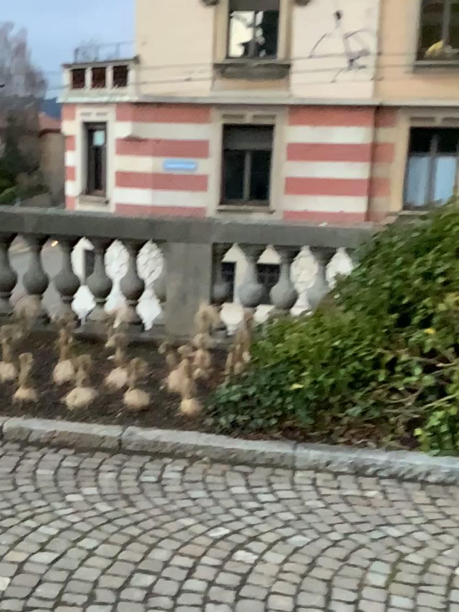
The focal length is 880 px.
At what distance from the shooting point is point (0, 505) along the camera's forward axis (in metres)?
3.89

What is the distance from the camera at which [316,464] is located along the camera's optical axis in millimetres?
4637

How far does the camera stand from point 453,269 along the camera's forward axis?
15.7 ft

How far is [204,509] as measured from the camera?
3994 millimetres

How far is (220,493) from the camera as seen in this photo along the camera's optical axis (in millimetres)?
4188

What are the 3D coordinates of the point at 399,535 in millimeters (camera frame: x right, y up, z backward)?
(738, -995, -3833)

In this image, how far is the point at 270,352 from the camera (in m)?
4.92

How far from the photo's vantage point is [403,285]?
4.87 meters

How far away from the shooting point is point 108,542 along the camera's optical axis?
3.61 metres

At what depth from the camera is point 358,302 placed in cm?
492
